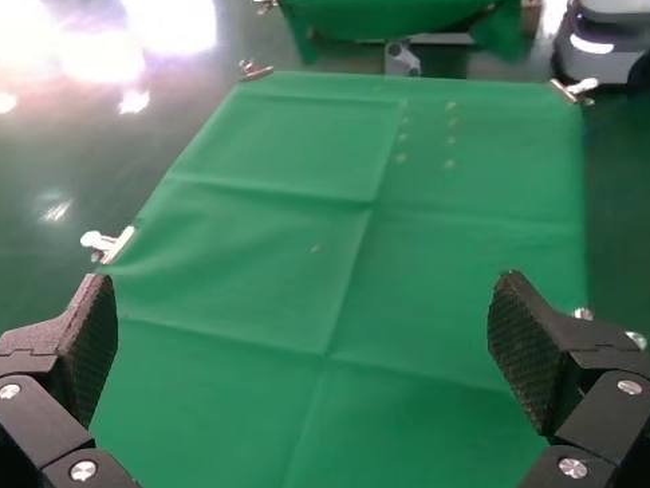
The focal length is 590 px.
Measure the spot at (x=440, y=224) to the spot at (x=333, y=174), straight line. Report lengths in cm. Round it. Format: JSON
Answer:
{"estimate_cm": 17}
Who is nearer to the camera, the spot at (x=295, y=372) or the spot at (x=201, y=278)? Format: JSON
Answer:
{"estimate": "spot at (x=295, y=372)"}
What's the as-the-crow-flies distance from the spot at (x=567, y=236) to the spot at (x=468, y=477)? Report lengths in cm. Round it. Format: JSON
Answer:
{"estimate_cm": 35}
